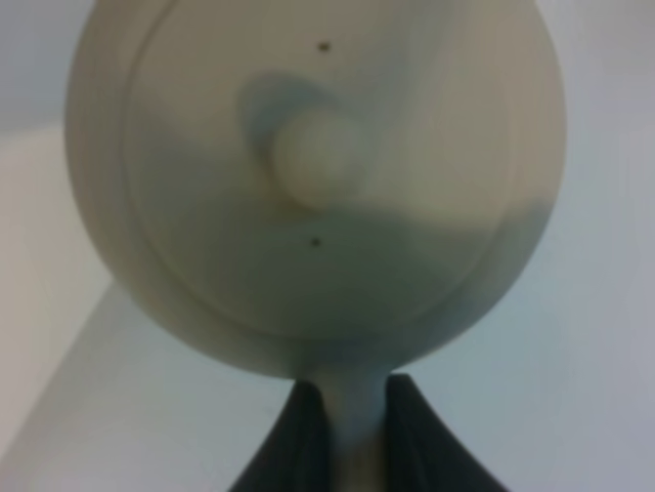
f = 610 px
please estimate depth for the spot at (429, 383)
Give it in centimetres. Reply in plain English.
The distance from the camera to the spot at (429, 383) comes out to 22.4 centimeters.
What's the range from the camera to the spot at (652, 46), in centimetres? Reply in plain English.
From the lens, the spot at (652, 46) is about 19.2 centimeters away.
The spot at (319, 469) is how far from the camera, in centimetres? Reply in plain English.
The spot at (319, 469) lies at roughly 9.3 centimeters from the camera.
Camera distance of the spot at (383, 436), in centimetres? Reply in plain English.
Judging by eye, the spot at (383, 436) is 10.8 centimeters from the camera.
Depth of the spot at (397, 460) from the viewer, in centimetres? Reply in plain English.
From the lens, the spot at (397, 460) is about 9.5 centimeters away.
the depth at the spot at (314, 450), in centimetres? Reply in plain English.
The camera sees the spot at (314, 450) at a depth of 9.0 centimeters.
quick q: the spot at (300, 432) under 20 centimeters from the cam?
Yes
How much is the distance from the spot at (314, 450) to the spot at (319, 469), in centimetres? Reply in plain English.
The distance separating the spot at (314, 450) and the spot at (319, 469) is roughly 0.5 centimeters.
